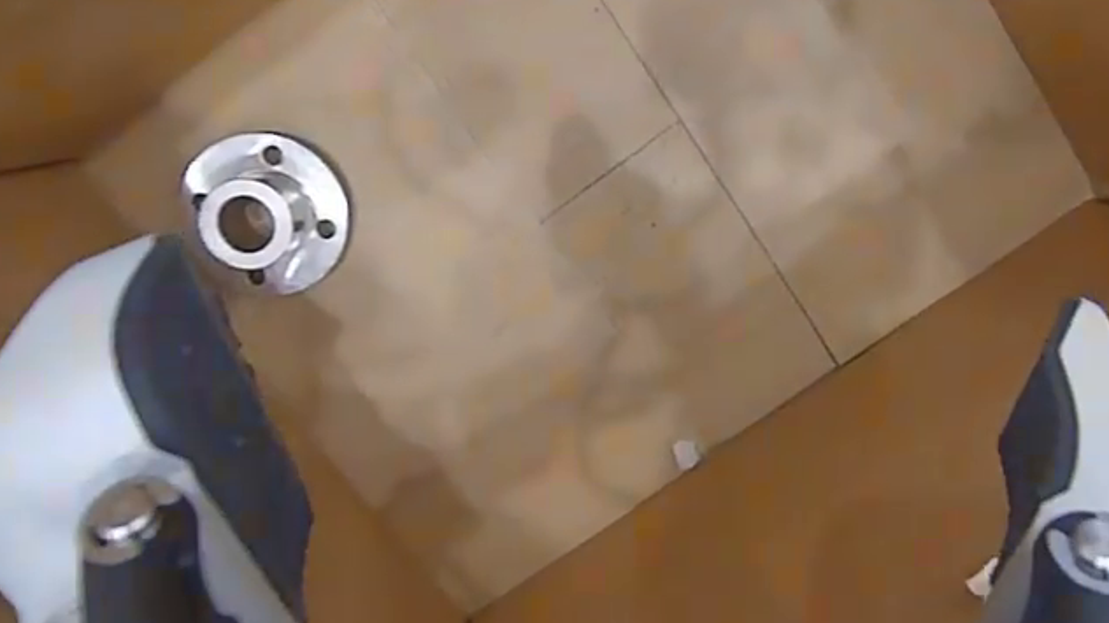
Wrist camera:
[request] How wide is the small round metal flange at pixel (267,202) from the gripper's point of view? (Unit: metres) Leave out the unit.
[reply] 0.058
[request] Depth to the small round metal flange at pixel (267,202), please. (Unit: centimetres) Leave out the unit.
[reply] 28.4
